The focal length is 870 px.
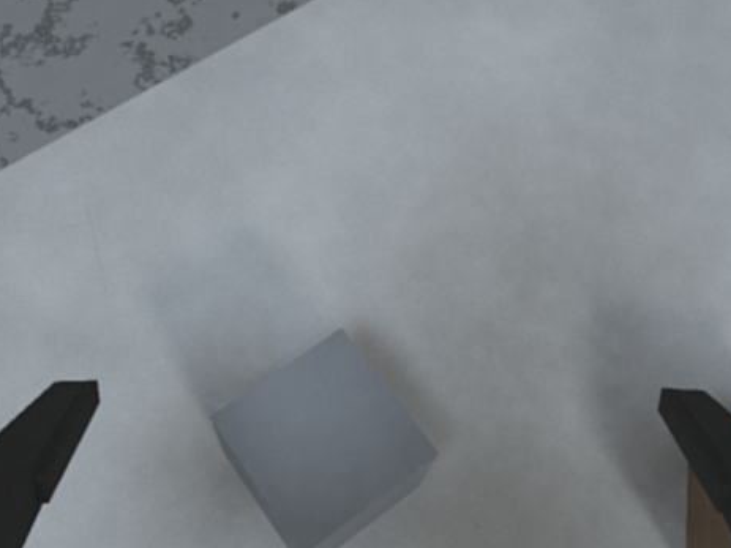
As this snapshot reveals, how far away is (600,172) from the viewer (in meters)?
0.28

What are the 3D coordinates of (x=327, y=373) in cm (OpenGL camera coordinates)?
(-0.9, -2.3, -20.5)

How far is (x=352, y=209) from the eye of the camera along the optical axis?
267 millimetres

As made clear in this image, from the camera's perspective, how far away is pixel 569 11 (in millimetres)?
304

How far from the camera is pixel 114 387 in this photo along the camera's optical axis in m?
0.24

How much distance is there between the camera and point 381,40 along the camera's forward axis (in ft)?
0.97

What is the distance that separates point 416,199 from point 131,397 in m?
0.10

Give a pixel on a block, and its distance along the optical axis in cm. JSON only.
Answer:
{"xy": [324, 447], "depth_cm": 19.8}

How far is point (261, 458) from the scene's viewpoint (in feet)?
0.64

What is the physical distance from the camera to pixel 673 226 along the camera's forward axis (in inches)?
10.64

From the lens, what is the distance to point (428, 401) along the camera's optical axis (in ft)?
0.80

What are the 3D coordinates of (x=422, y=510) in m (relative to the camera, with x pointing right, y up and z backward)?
(0.015, -0.062, -0.230)
